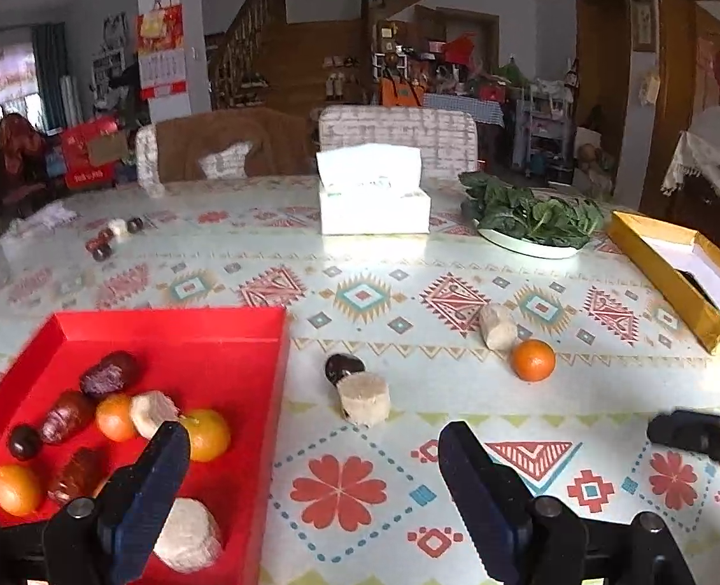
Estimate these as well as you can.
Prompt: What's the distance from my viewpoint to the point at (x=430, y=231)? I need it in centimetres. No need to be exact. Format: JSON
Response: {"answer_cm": 53}

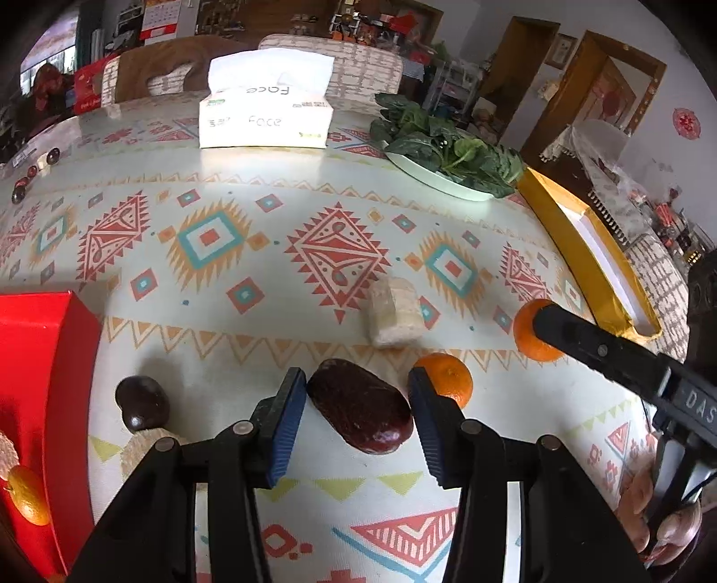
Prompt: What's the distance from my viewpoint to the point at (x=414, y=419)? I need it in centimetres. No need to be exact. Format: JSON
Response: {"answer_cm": 10}

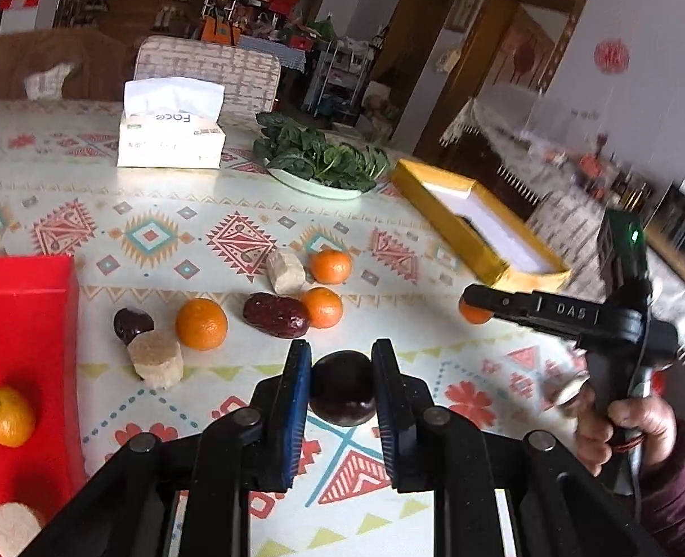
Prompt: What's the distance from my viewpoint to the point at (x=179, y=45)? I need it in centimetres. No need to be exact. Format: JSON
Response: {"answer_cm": 66}

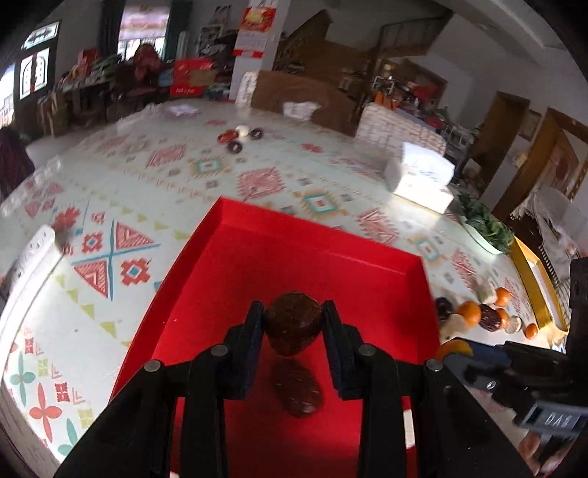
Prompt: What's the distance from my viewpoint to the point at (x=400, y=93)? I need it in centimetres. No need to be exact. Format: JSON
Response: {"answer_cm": 218}

